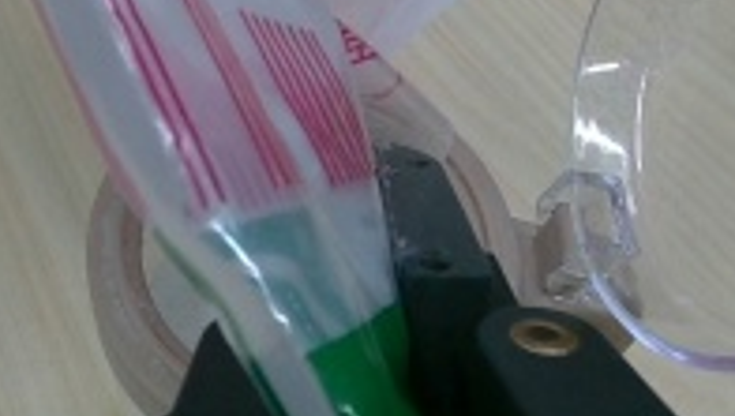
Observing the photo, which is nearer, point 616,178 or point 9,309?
point 616,178

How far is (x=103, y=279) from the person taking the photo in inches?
5.42

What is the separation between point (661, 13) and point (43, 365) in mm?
177

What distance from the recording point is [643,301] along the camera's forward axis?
135 mm

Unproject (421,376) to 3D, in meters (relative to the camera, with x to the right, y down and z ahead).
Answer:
(0.005, 0.017, 0.083)

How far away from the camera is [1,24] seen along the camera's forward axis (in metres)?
0.282

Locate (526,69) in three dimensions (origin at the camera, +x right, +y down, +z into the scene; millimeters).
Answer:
(58, -52, 308)

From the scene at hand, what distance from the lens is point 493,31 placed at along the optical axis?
31.6 cm

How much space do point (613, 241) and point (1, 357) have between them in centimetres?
16.6

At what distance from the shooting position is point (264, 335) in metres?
0.068

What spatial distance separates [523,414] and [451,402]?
15 millimetres

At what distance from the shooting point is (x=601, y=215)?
146 millimetres

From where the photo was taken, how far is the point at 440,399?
0.081 meters

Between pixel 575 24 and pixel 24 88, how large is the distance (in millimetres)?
210

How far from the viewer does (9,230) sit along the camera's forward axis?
240 millimetres

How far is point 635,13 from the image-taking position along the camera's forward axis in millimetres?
145

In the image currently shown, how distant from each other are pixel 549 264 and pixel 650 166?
0.025 m

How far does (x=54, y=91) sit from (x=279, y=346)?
0.231 metres

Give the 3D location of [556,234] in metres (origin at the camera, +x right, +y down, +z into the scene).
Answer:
(0.034, 0.004, 0.151)
